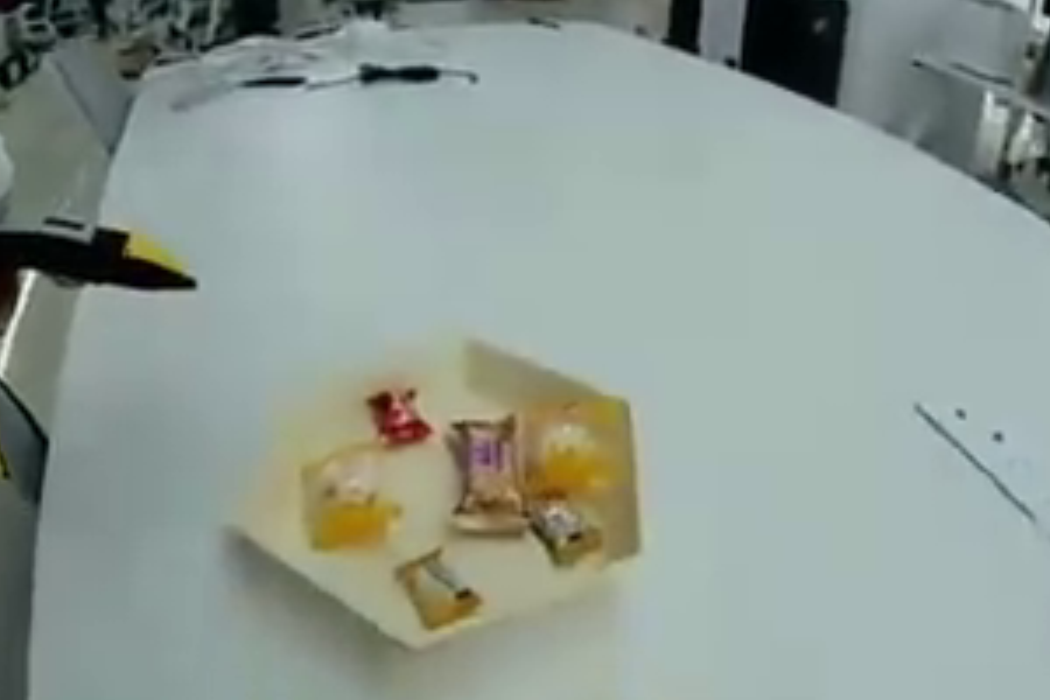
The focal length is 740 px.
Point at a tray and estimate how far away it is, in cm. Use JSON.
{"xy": [463, 379], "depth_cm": 46.6}
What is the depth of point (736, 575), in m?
0.355
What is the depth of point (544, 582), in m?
0.344
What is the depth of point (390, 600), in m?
0.341
